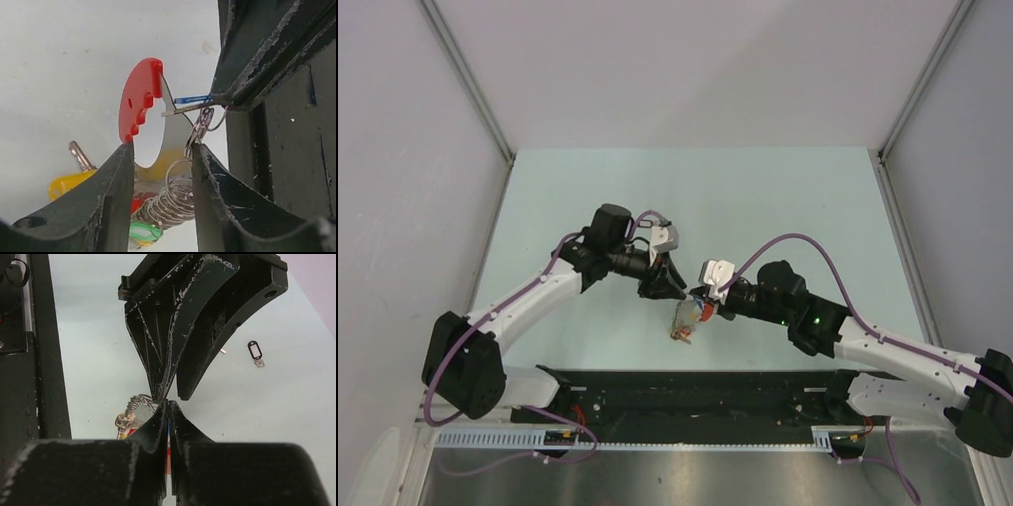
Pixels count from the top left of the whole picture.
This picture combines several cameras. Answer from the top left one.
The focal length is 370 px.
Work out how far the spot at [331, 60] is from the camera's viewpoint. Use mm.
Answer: 414 millimetres from the camera.
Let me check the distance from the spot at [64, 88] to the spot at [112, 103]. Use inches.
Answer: My estimate is 1.8 inches.
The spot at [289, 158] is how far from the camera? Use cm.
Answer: It's roughly 36.8 centimetres from the lens.
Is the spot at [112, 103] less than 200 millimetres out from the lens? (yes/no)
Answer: no
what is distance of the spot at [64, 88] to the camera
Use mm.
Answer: It's 329 millimetres away.
